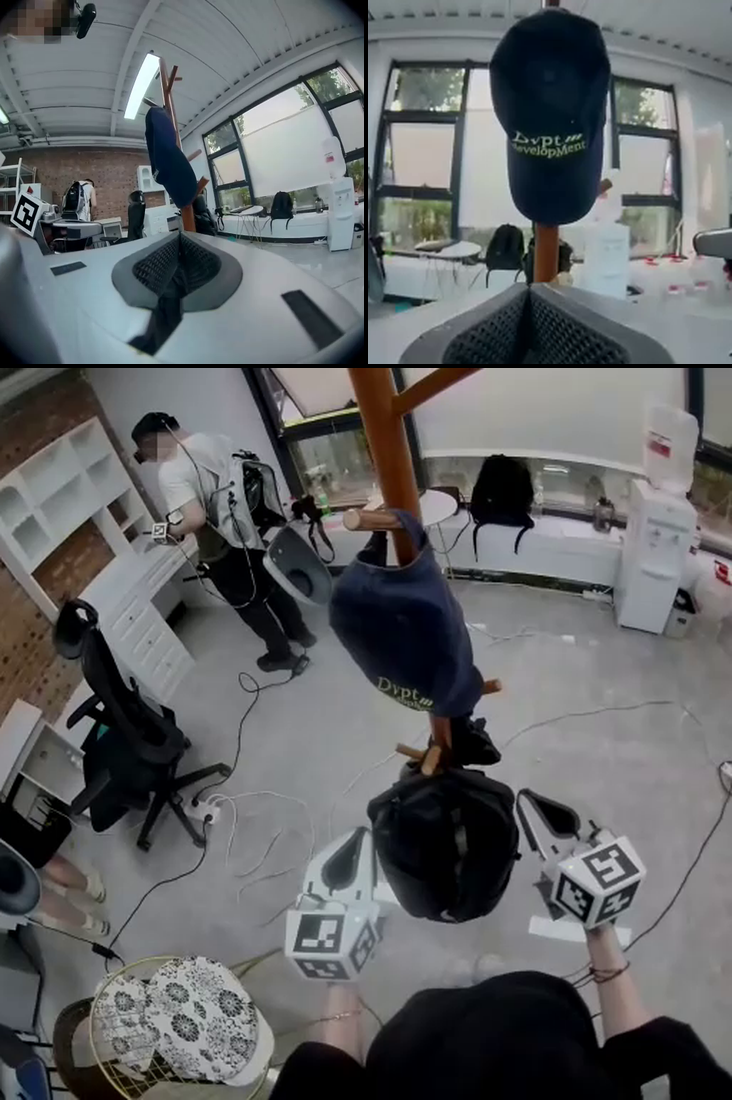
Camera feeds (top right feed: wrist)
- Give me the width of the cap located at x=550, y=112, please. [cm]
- 12.3 cm.
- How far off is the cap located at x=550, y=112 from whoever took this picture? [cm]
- 25.0 cm.
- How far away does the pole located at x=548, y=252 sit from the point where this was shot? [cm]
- 29.5 cm.
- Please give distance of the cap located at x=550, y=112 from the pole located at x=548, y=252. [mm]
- 180 mm.
